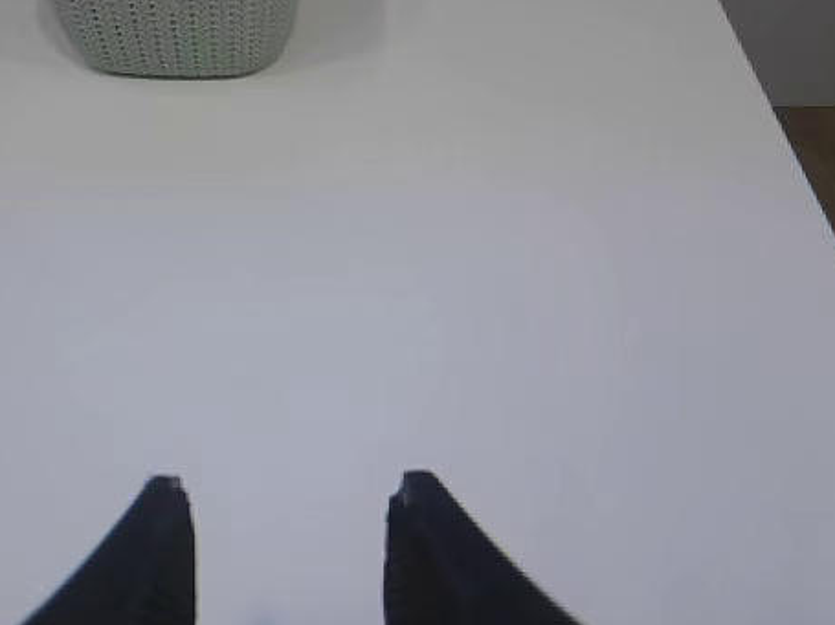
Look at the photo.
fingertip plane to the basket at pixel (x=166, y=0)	400 millimeters
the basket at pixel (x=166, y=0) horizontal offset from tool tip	left: 55 millimeters
